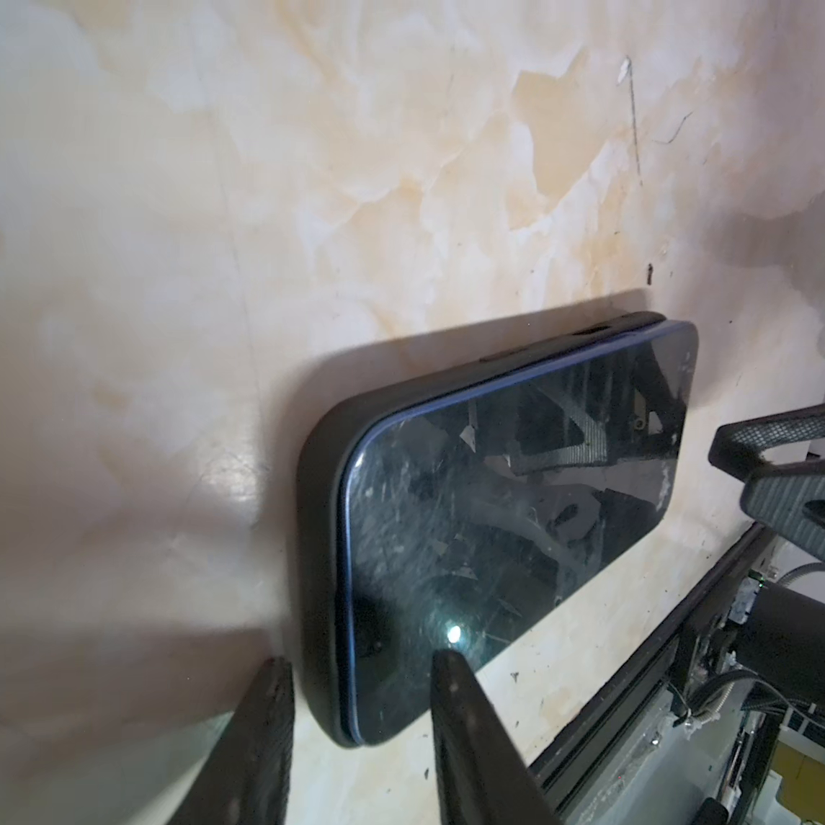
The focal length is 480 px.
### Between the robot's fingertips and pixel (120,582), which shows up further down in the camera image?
the robot's fingertips

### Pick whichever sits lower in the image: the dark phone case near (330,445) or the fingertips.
the fingertips

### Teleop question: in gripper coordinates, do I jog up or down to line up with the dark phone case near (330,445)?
up

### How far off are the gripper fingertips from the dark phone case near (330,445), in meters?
0.047

